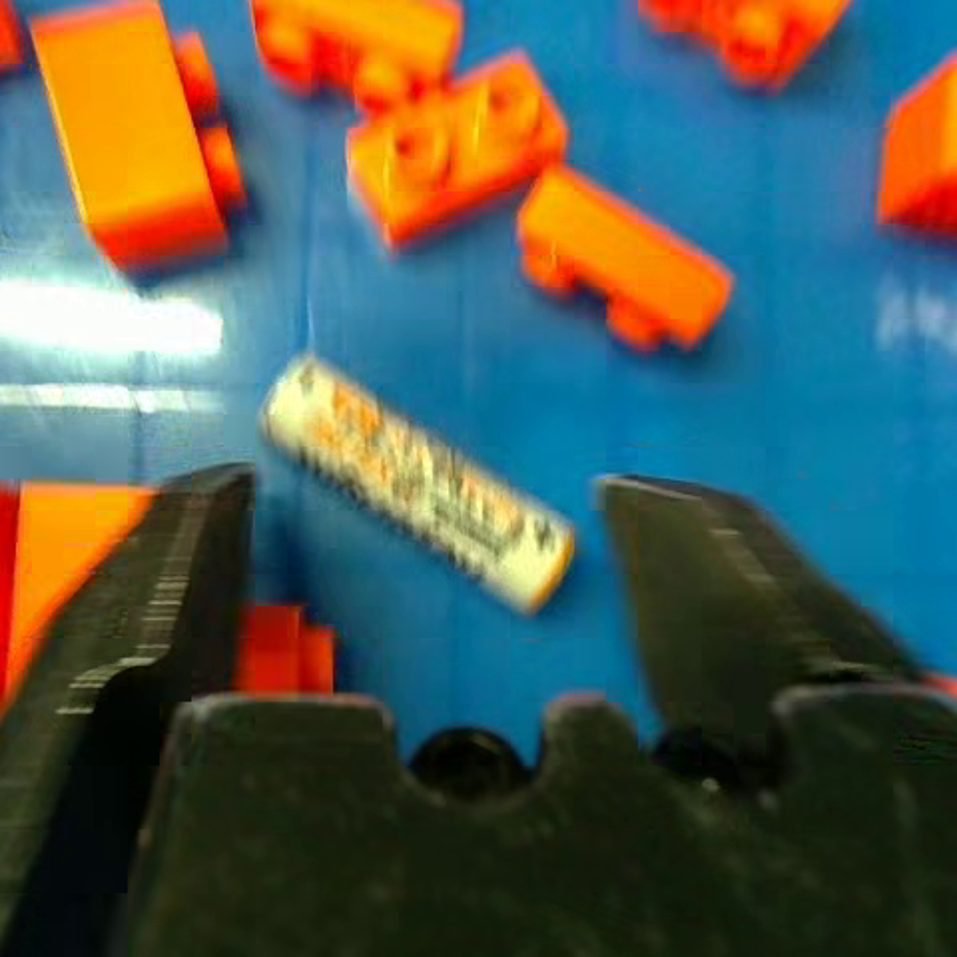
**The orange block at (459, 148) — how long is it (mm)?**
35

**Across, is the orange block at (459, 148) bigger than 7.9mm?**
Yes.

**what depth is the orange block at (459, 148) at
Use mm.**
127

